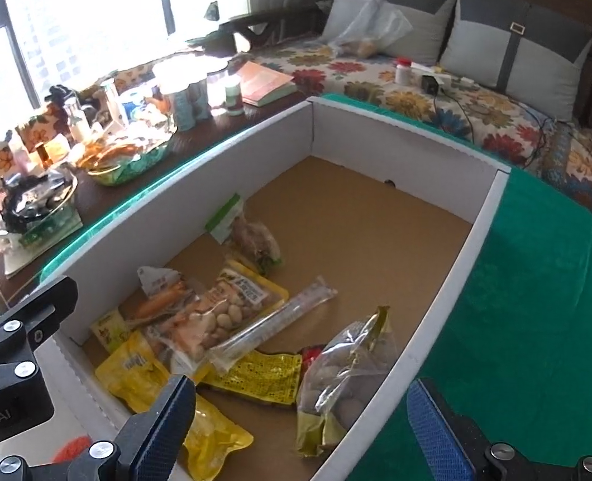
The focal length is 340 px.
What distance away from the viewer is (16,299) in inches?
20.23

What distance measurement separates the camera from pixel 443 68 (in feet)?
3.759

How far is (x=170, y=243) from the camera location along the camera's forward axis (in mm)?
399

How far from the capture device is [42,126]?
0.915 m

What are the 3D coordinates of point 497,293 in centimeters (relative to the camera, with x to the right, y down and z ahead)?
(24.2, 5.6, 35.7)

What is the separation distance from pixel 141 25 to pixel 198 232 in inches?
119.66

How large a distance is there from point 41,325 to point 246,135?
1.216 ft

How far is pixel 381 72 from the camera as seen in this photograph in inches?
44.10

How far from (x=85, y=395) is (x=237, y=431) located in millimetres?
129

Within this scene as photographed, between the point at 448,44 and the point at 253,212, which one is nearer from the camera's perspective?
the point at 253,212

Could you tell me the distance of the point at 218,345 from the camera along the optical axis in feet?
0.992

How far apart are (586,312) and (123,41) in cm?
336.4

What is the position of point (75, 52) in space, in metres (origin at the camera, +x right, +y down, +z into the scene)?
(-1.791, -1.642, 2.103)

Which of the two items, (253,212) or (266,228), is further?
(253,212)

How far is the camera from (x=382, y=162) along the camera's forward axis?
19.02 inches

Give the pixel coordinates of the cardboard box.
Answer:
[448, 278]

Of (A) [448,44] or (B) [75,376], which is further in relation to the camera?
(A) [448,44]

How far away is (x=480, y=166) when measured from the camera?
1.258ft
